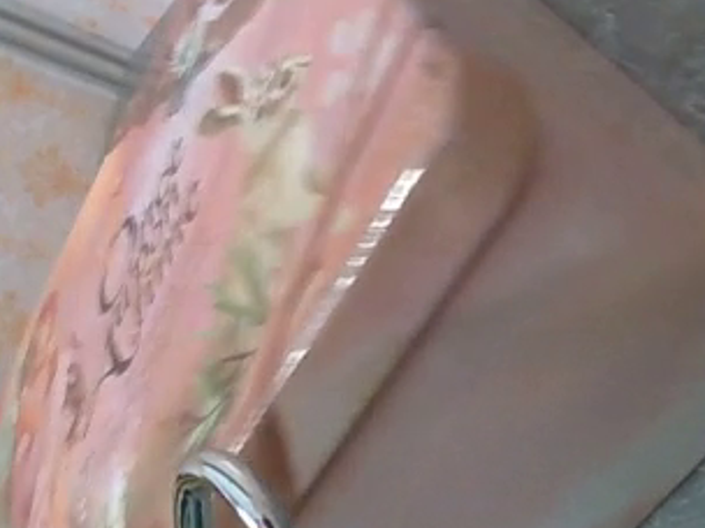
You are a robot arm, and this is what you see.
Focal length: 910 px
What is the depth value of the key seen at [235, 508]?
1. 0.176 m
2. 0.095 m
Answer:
2
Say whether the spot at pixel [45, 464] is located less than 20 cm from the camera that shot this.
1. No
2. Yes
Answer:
1
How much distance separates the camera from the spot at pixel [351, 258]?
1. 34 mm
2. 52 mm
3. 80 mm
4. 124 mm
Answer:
4
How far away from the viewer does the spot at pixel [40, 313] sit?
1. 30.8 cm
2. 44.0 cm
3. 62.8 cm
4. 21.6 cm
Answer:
1
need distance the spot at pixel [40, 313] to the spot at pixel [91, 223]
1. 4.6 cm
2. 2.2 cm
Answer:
1
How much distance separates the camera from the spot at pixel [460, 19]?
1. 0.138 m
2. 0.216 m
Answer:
1
